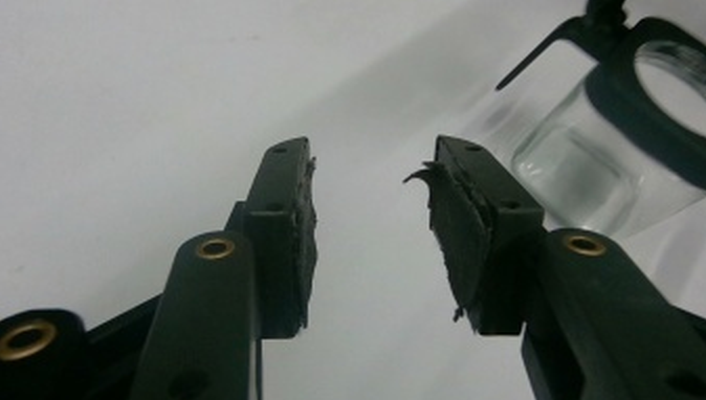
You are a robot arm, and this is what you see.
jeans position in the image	jeans not visible
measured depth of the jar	18.8cm
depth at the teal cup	not in the image
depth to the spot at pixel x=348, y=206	22.5cm
